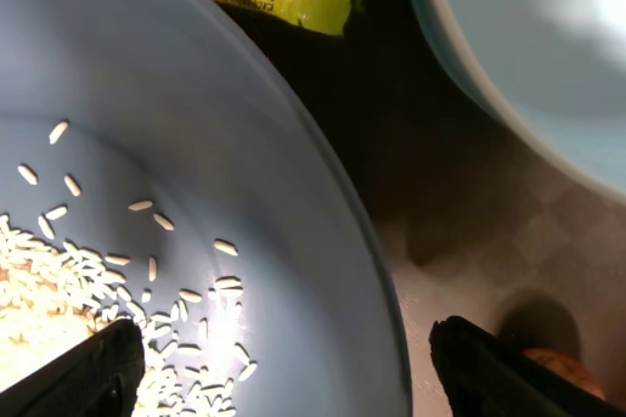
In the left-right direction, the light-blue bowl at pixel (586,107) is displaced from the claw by 77 millimeters to the right.
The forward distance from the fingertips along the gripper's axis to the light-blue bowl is 28 millimeters.
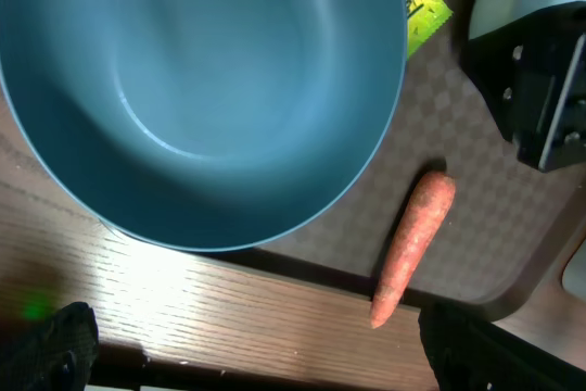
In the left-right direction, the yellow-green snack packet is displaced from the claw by 110 millimeters to the right.
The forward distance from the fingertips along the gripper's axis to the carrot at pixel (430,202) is 162 millimeters.
